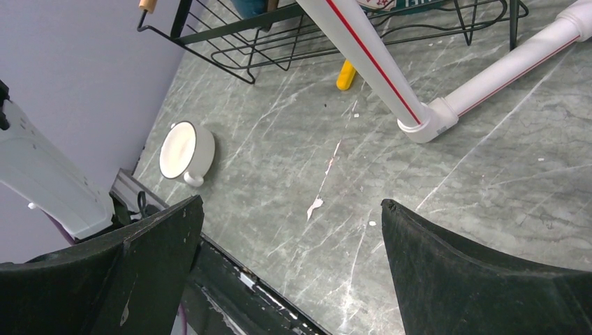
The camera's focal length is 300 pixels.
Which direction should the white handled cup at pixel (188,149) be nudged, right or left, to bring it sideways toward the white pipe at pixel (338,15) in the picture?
right
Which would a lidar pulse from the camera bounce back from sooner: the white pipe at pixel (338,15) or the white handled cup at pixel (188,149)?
the white pipe
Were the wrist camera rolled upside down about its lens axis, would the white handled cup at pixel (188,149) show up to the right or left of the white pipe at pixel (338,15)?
right
